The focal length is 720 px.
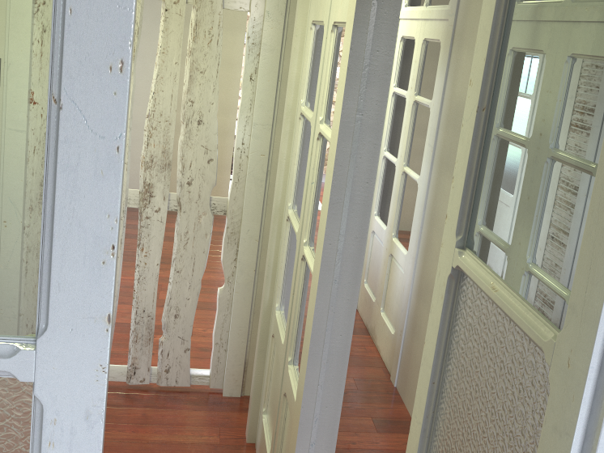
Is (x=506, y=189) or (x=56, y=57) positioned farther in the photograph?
(x=506, y=189)

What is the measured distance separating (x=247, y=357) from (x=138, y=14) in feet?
5.98

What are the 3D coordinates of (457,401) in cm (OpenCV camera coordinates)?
(26, 29, 120)

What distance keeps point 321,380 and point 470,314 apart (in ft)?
3.21

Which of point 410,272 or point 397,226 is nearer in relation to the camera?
point 410,272

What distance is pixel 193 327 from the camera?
4636 mm

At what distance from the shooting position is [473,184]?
46.7 inches

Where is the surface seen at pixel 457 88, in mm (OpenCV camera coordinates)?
(780, -691, 3538)

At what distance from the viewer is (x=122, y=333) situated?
14.5 ft

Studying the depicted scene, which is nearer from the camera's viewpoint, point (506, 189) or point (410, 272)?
point (506, 189)

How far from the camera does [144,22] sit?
6639 millimetres

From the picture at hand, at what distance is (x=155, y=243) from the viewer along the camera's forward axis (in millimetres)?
3624

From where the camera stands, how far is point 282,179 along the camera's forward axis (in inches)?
123

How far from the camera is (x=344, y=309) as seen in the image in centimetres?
202

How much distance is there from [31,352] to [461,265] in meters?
0.72

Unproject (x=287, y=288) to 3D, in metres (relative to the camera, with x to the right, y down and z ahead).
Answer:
(-0.06, 0.28, 3.28)

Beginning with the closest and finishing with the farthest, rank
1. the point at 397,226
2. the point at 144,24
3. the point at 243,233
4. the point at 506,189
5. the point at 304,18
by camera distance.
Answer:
the point at 506,189, the point at 304,18, the point at 243,233, the point at 397,226, the point at 144,24

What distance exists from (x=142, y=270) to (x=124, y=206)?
344 millimetres

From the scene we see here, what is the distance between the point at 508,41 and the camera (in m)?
1.09

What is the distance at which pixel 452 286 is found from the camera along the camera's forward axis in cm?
124

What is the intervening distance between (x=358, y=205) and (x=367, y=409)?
2225 millimetres

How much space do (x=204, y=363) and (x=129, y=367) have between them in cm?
51

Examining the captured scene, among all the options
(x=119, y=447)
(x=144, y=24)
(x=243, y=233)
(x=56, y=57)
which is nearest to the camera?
(x=56, y=57)
